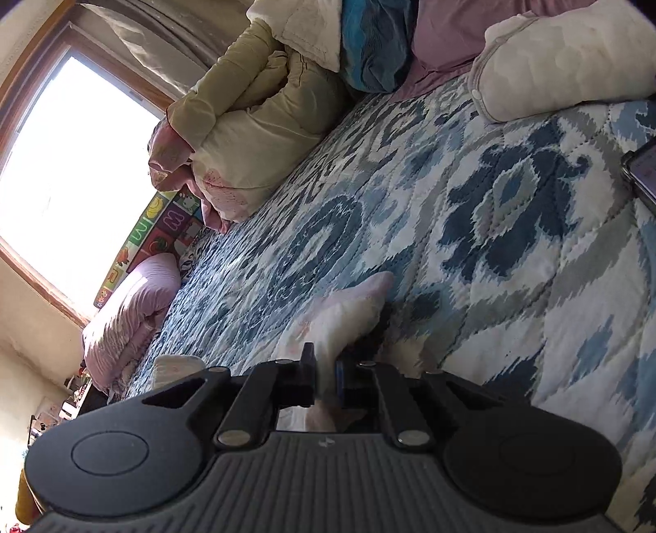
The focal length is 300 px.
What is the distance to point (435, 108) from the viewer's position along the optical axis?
0.990 feet

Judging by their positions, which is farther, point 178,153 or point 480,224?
point 178,153

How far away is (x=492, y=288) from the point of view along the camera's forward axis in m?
0.119

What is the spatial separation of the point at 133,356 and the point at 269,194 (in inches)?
38.92

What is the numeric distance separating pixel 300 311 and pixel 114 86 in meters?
2.028

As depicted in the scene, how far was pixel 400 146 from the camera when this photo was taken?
30.8cm

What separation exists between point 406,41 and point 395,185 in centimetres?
35.2

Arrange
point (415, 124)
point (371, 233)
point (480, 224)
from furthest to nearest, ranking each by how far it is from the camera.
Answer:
point (415, 124) > point (371, 233) > point (480, 224)

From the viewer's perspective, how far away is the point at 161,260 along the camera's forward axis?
1.426 meters

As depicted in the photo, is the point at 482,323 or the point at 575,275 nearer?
the point at 575,275

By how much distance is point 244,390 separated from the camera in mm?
77

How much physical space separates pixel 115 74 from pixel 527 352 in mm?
2047

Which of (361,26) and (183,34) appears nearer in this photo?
(361,26)

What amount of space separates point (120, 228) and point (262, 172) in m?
1.349

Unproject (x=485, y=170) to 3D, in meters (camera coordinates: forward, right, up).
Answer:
(0.165, 0.102, 0.067)

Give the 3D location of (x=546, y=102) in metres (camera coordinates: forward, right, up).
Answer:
(0.131, 0.142, 0.111)

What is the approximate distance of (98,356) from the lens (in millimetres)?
1046

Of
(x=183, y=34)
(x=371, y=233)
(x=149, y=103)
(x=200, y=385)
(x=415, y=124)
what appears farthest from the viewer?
(x=149, y=103)

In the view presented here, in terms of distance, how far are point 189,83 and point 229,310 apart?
1.456 metres

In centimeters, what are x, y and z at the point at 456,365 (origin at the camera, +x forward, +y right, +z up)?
(11.2, 5.4, -3.6)

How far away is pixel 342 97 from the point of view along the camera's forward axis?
2.197 ft

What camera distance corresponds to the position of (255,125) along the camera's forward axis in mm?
610

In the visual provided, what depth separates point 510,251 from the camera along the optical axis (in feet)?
0.396
